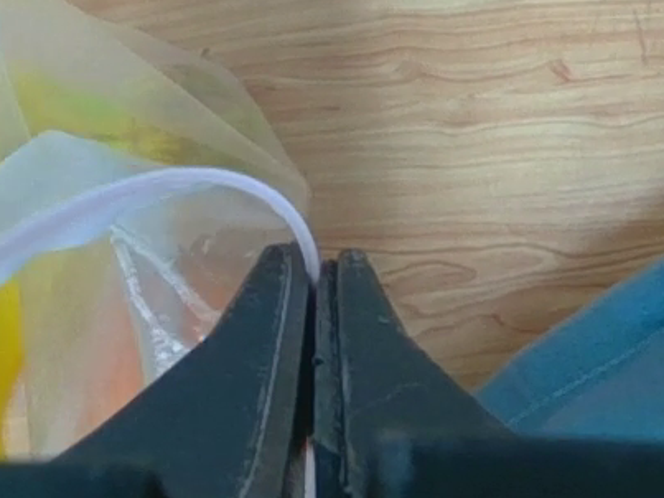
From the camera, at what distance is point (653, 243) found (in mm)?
374

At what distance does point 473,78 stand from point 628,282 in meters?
0.096

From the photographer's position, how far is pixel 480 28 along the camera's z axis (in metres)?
0.374

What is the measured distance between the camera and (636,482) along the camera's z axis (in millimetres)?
35

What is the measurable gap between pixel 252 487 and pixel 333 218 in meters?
0.317

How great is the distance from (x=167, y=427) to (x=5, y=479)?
0.169 feet

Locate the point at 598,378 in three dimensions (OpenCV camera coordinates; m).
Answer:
(0.075, 0.036, 0.304)

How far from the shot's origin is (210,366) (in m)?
0.101

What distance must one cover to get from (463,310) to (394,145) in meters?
0.064

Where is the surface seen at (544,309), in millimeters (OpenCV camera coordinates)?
(75, 20, 381)

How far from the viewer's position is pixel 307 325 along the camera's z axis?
11.4cm

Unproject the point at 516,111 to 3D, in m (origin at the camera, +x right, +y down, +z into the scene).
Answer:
(0.065, -0.049, 0.375)

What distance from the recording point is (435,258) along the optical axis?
0.384m

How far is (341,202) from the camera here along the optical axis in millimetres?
386

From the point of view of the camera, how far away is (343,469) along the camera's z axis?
76 millimetres

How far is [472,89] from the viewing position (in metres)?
0.376
